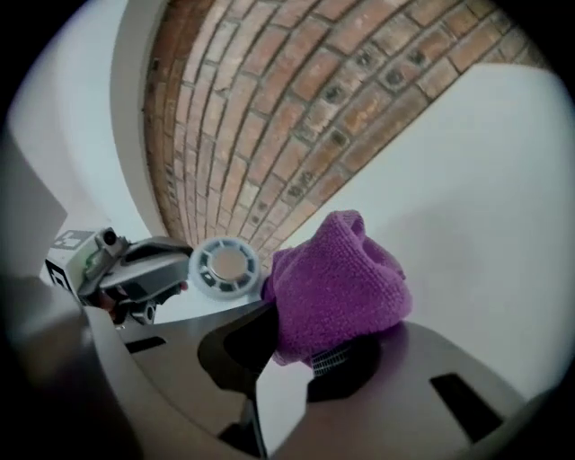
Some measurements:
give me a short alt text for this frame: Wrist-camera view of a gripper holding a purple cloth near a brick wall.
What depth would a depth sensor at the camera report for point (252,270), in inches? roughly 4.7 inches
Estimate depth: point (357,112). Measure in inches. roughly 7.9 inches
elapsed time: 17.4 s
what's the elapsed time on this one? The elapsed time is 17.4 s.
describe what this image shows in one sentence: A gripper holds a bunched purple cloth over a white surface, with a brick wall behind and a grey device with a round, ringed end off to the left.
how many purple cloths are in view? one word One
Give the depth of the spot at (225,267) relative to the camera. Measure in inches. roughly 4.1 inches
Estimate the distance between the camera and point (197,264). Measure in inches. roughly 3.7 inches
